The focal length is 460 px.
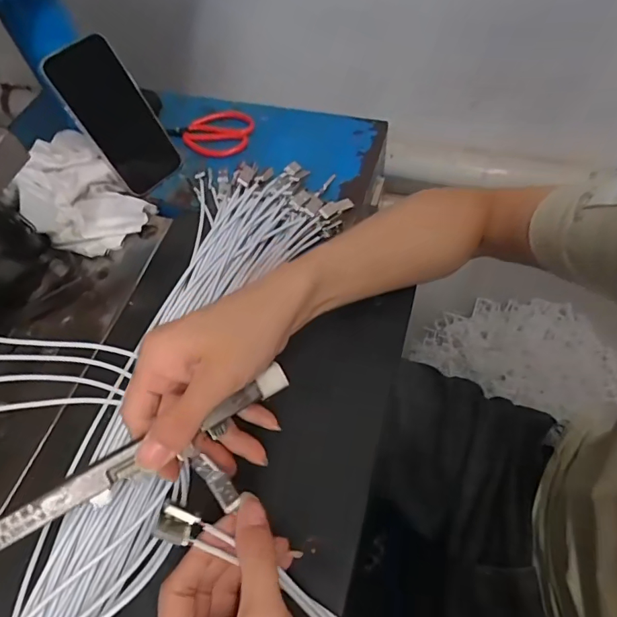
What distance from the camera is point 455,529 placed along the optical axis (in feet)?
1.625

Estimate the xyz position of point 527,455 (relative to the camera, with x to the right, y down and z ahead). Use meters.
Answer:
(0.241, 0.161, 0.503)

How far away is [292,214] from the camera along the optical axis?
1.486ft

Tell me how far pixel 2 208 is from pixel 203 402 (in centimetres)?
31.9

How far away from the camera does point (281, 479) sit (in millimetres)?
344

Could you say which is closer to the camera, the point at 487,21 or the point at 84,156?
the point at 84,156

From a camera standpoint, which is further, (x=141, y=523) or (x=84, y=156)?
(x=84, y=156)

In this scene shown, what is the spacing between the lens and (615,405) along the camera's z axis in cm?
86.8

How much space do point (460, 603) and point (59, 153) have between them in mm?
638

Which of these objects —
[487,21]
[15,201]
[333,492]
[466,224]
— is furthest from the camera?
[487,21]

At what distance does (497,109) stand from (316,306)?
2.377 ft

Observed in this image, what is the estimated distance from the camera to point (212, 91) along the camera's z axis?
102.1 cm

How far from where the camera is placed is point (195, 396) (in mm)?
265

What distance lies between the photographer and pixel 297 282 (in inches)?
12.07

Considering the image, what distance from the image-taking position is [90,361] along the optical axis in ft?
1.222

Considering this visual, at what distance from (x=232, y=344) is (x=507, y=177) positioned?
2.661 ft

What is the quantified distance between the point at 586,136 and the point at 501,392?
0.547m

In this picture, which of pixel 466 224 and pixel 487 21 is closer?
pixel 466 224

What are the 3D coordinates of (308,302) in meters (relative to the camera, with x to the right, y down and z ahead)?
(0.000, -0.004, 0.314)

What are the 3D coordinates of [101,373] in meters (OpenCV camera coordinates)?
(-0.168, 0.052, 0.369)

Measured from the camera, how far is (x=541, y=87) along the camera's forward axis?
79.6 centimetres

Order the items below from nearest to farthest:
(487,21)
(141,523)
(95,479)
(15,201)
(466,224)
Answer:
1. (95,479)
2. (141,523)
3. (466,224)
4. (15,201)
5. (487,21)

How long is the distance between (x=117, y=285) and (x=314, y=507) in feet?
0.908
